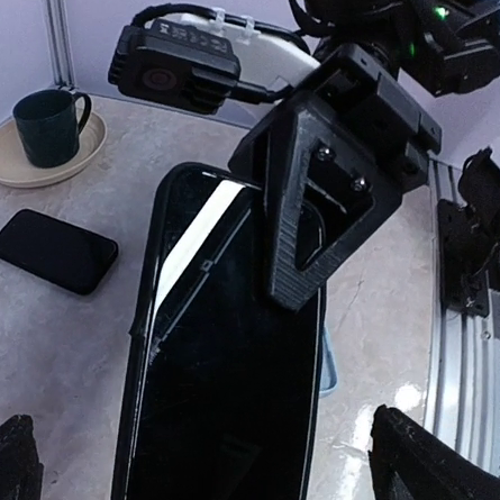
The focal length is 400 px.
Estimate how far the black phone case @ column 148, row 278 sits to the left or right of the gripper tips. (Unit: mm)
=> 18 millimetres to the left to line up with the black phone case @ column 148, row 278.
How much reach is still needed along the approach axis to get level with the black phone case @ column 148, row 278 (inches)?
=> Approximately 2.0 inches.
